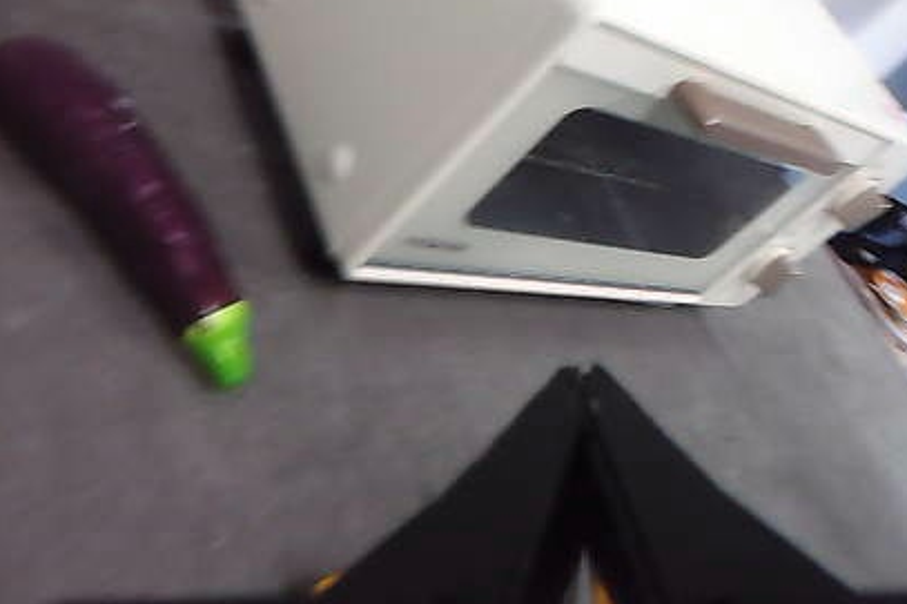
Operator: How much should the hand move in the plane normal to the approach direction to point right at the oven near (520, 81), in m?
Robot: left by 0.025, down by 0.028
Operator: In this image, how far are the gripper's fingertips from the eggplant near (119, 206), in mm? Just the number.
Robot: 332
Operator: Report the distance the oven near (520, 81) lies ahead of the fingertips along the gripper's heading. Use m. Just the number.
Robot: 0.289
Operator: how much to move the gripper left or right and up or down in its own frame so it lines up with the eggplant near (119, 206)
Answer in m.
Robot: left by 0.182, down by 0.073
